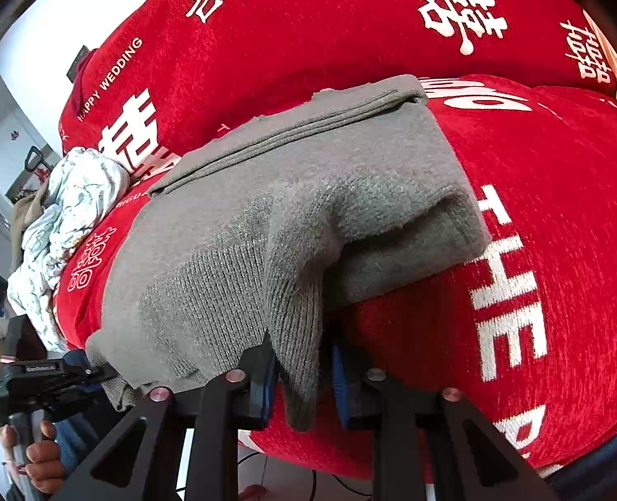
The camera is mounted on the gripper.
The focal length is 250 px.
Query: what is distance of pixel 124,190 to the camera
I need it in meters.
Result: 0.625
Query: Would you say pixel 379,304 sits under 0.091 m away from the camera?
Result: no
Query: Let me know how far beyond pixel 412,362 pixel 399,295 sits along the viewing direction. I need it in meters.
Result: 0.021
